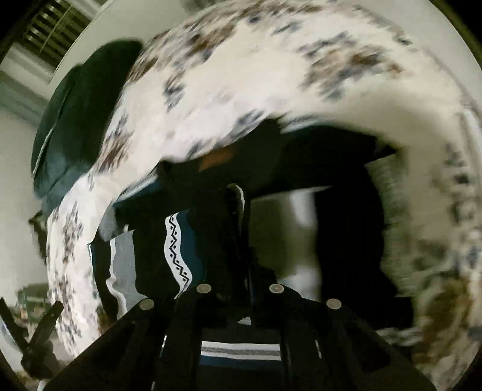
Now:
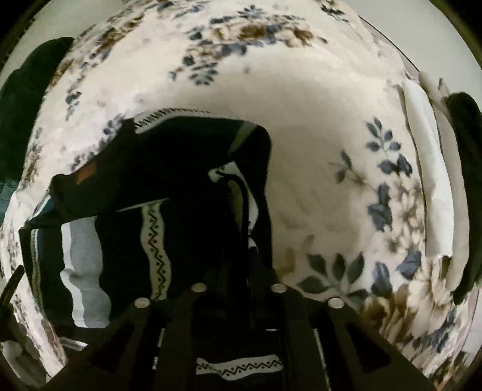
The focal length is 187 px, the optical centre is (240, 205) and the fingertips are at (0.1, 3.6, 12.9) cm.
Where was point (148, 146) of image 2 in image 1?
[298, 144]
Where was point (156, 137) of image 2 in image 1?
[306, 137]
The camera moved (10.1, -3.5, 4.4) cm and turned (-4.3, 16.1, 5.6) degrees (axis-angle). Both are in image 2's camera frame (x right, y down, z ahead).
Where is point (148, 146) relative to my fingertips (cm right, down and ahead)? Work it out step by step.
In image 1: (298, 144)
Lens distortion: too large to triangulate
Depth by eye ≈ 15.8 cm
Right of the camera ≈ -8.9 cm
Down from the camera ≈ -5.7 cm
From the fingertips = (right, down, depth) - fingertips = (-8.9, -5.7, 15.8) - (0.1, 3.6, 12.9) = (-9.0, -9.3, 2.9) cm
Between the fingers? no
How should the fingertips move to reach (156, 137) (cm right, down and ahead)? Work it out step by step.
In image 1: (306, 137)
Lens distortion: too large to triangulate
Depth by eye ≈ 15.7 cm
Right of the camera ≈ -8.1 cm
Down from the camera ≈ -6.6 cm
From the fingertips = (right, down, depth) - fingertips = (-8.1, -6.6, 15.7) - (0.1, 3.6, 12.9) = (-8.2, -10.2, 2.8) cm
Between the fingers? no
